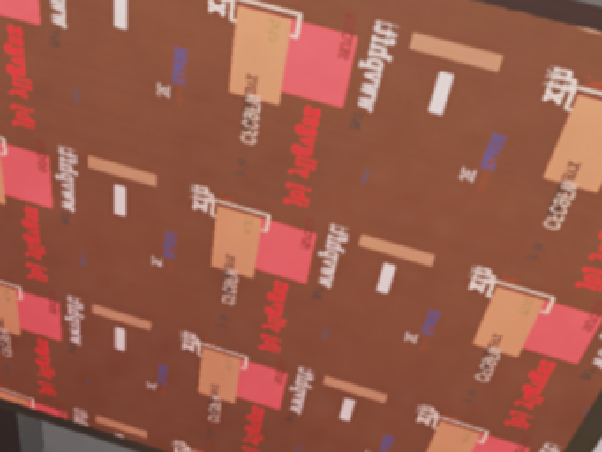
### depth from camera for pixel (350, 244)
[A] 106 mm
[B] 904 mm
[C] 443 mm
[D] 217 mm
C

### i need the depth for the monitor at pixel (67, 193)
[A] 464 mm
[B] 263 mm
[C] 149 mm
A

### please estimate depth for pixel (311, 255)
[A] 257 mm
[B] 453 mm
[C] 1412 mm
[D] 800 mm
B

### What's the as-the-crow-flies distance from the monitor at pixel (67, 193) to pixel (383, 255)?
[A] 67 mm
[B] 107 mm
B

